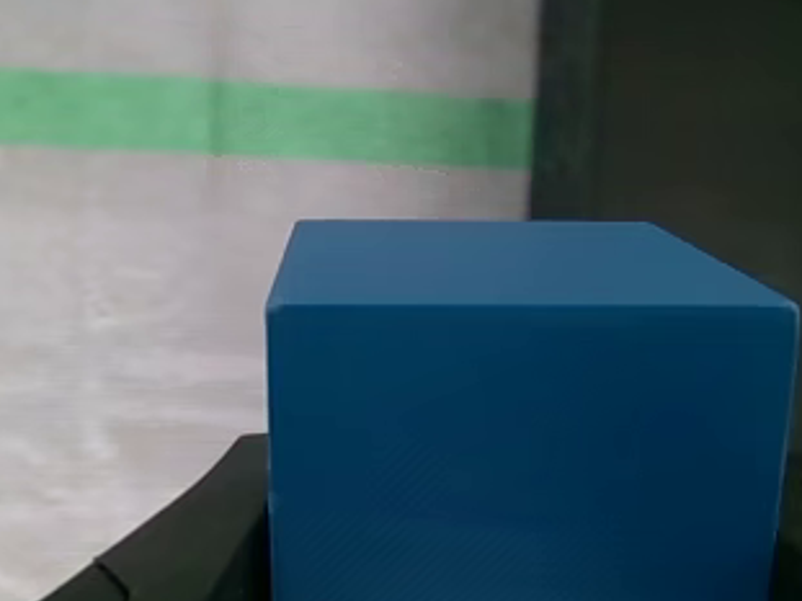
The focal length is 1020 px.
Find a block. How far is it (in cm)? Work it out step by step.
Position in the image: (529, 419)
Edge pixels: (272, 572), (767, 572)
Span in the image = 767 - 272 = 495 px
Actual span ≈ 3.9 cm
Depth = focal length · actual span / span in the image = 1020 · 3.9 / 495 = 8.0 cm
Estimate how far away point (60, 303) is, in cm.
25.4
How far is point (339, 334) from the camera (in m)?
0.077
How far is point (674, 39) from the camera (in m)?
0.275
